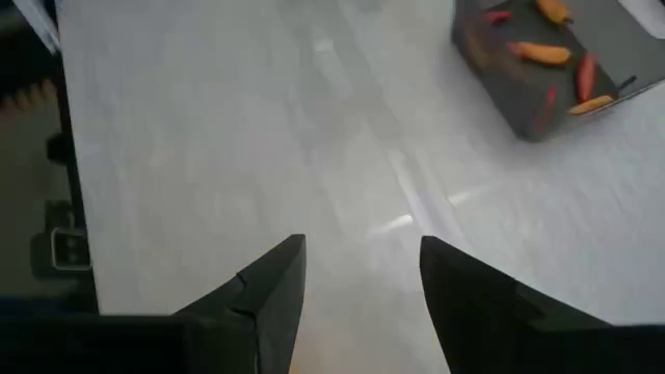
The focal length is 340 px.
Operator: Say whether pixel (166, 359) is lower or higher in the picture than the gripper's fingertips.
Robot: lower
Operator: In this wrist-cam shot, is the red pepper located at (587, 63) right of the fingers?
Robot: yep
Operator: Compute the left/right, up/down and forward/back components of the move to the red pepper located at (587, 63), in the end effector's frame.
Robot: right by 26.6 centimeters, then up by 5.5 centimeters, then forward by 29.4 centimeters
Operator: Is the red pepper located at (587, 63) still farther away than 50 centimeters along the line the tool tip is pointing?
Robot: nope
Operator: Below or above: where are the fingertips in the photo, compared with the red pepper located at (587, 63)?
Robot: below
